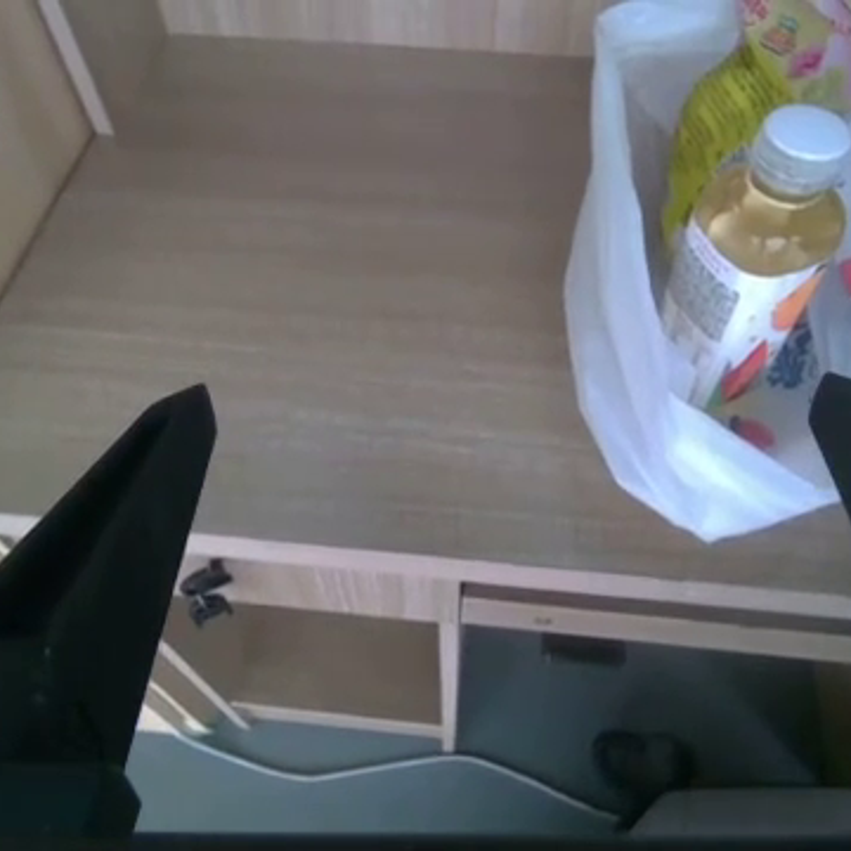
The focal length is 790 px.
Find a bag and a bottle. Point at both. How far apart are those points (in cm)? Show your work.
Bag: at (729, 483), depth ≈ 35.9 cm
Bottle: at (759, 237), depth ≈ 36.2 cm
Difference across the image ≈ 11.4 cm
Depth difference = 36.2 - 35.9 = 0.3 cm
Straight-line distance = √(difference across the image² + depth difference²) = √(11.4² + 0.3²) = 11.4 cm
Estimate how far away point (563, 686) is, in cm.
109.7
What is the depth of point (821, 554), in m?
0.425
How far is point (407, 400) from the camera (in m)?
0.477
